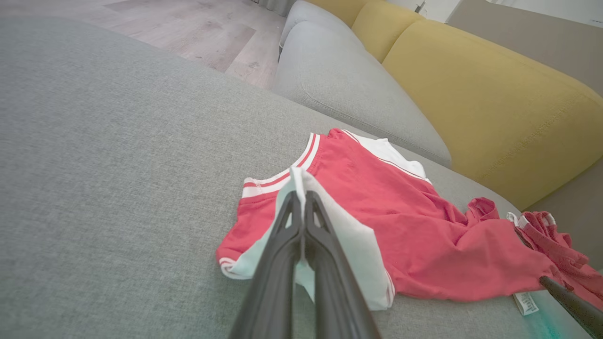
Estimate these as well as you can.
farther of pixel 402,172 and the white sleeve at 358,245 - pixel 402,172
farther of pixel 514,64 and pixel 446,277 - pixel 514,64
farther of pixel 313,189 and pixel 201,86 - pixel 201,86
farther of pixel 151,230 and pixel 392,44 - pixel 392,44
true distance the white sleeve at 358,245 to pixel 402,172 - 21.6 centimeters
